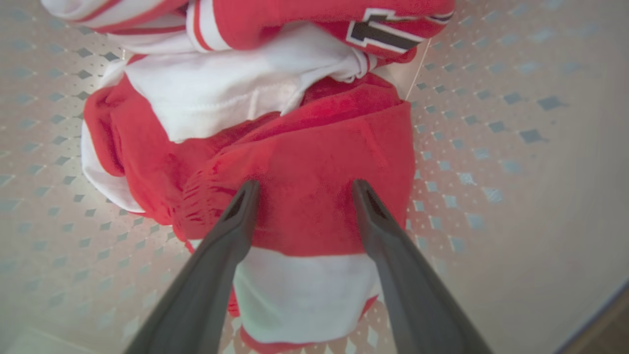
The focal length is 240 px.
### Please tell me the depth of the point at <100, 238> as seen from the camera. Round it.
approx. 0.14 metres

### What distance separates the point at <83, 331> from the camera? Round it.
approx. 0.10 metres

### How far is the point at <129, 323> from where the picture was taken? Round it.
approx. 0.11 metres

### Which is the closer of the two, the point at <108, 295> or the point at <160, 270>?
the point at <108, 295>

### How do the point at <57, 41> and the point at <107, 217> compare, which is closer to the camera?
the point at <57, 41>

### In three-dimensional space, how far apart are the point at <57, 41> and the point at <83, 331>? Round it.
approx. 0.15 metres

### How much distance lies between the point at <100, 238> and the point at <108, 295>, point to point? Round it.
approx. 0.04 metres

